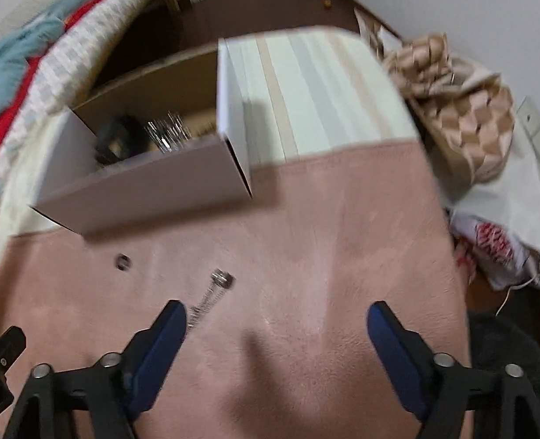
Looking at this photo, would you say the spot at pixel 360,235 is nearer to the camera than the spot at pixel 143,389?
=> no
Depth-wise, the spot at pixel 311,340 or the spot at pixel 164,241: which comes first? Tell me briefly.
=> Looks like the spot at pixel 311,340.
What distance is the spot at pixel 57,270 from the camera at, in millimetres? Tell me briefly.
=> Close to 213 mm.
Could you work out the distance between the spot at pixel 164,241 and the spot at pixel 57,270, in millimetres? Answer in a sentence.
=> I'd say 140 mm.
